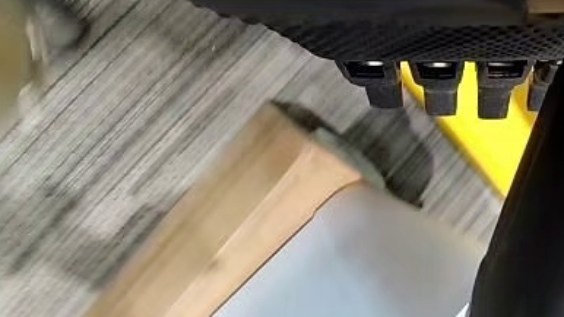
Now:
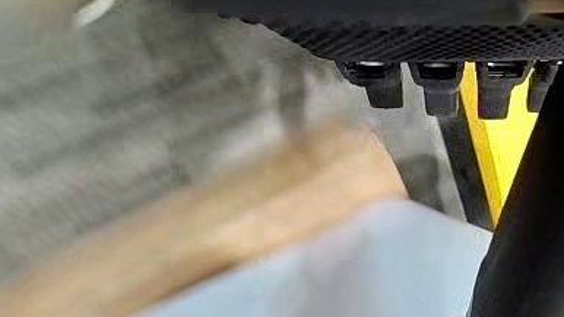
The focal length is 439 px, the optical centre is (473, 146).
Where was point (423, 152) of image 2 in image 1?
hidden
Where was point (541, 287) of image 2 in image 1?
on the gripper
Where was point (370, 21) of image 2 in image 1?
on the gripper
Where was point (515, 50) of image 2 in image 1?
on the gripper
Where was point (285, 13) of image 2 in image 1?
on the gripper
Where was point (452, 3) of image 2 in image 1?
on the gripper
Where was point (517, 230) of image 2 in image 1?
on the gripper
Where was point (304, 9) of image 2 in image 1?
on the gripper
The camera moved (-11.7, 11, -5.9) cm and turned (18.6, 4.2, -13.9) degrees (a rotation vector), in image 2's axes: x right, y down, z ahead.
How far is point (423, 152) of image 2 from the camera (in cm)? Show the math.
Same point in image 1: hidden, so can't triangulate
Estimated depth ≈ 79.6 cm
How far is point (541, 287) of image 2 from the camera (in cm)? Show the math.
Same point in image 1: it moves with the camera, so can't triangulate
Estimated depth ≈ 7.9 cm
